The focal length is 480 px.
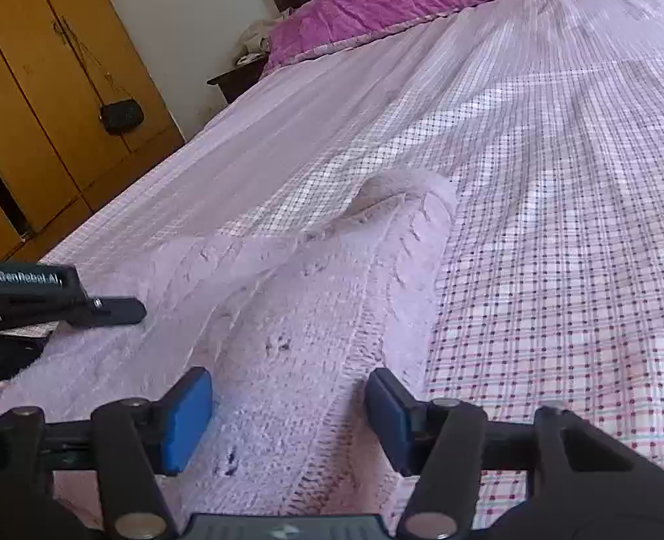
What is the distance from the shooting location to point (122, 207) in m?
0.814

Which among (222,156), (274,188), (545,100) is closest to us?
(545,100)

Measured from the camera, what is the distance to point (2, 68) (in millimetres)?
1739

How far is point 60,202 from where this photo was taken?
6.635ft

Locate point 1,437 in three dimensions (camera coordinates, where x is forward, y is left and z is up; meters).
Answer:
(0.071, 0.059, -0.031)

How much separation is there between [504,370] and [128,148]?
2.576 metres

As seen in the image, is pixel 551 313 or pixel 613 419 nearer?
pixel 613 419

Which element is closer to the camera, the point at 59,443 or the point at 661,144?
the point at 59,443

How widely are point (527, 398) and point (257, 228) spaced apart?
0.343 metres

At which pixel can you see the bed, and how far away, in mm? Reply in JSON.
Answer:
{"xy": [618, 148], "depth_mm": 333}

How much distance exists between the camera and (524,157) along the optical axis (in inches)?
15.07

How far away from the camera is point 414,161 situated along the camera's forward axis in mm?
471

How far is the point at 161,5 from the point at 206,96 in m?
0.590

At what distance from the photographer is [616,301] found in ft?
0.704

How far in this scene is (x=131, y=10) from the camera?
7.665 ft

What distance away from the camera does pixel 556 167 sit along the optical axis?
0.348 meters

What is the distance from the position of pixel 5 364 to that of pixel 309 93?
0.912m

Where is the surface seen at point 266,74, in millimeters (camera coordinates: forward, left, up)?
(1515, 207, 640)
